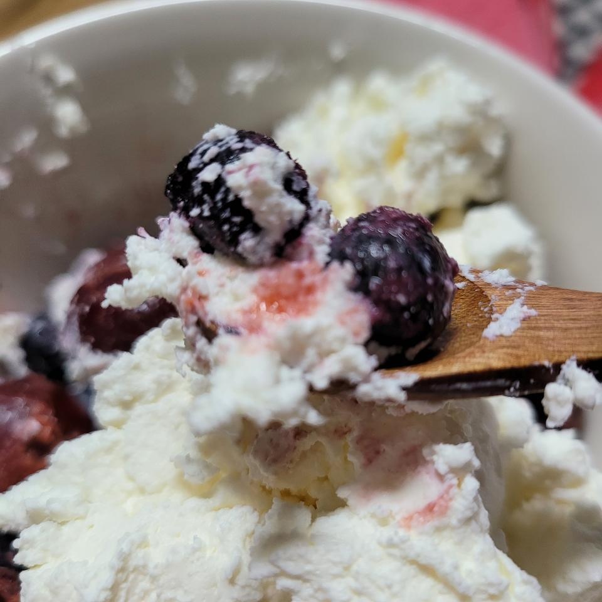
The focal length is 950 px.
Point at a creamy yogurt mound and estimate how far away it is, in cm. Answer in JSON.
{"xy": [417, 160], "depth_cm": 14.8}
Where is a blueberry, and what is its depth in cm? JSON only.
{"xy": [239, 205], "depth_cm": 10.2}
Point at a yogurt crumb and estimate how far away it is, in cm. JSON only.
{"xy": [60, 96], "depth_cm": 13.7}
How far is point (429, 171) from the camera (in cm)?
14.8
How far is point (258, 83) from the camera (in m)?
0.148
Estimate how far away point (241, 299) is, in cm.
10.3
